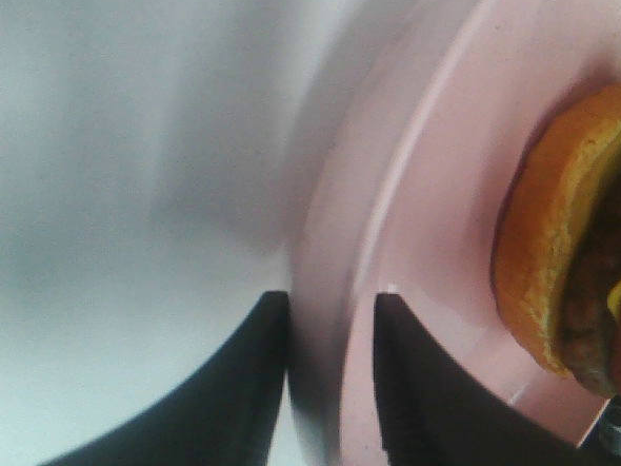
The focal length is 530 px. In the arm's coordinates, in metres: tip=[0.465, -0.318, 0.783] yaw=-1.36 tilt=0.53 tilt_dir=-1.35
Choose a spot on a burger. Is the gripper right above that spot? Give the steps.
Burger: pixel (589, 266)
Spot straight below the gripper: (297, 290)
Gap right in the picture ~ 0.073 m
Gap up in the picture ~ 0.003 m
Picture right, in the arm's axes = (cos(yaw), sin(yaw)) = (cos(-1.36), sin(-1.36)) = (0.209, -0.978)
Picture up, in the arm's axes = (-sin(yaw), cos(yaw)) = (0.978, 0.209)
Move = gap right * picture right + gap up * picture up = 0.073 * (0.209, -0.978) + 0.003 * (0.978, 0.209) = (0.018, -0.071) m
New position = tip + move = (0.465, -0.318) + (0.018, -0.071) = (0.483, -0.389) m
Length of the move = sqrt(0.018**2 + (-0.071)**2) = 0.073 m
Lined up (within 0.02 m)? 0.073 >= 0.02, so no
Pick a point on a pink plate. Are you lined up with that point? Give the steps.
Pink plate: pixel (442, 171)
Spot straight below the gripper: (297, 290)
Gap right in the picture ~ 0.044 m
Gap up in the picture ~ 0.026 m
Picture right, in the arm's axes = (cos(yaw), sin(yaw)) = (cos(-1.36), sin(-1.36)) = (0.209, -0.978)
Picture up, in the arm's axes = (-sin(yaw), cos(yaw)) = (0.978, 0.209)
Move = gap right * picture right + gap up * picture up = 0.044 * (0.209, -0.978) + 0.026 * (0.978, 0.209) = (0.035, -0.038) m
New position = tip + move = (0.465, -0.318) + (0.035, -0.038) = (0.500, -0.356) m
Length of the move = sqrt(0.035**2 + (-0.038)**2) = 0.052 m
Lined up (within 0.02 m)? 0.052 >= 0.02, so no
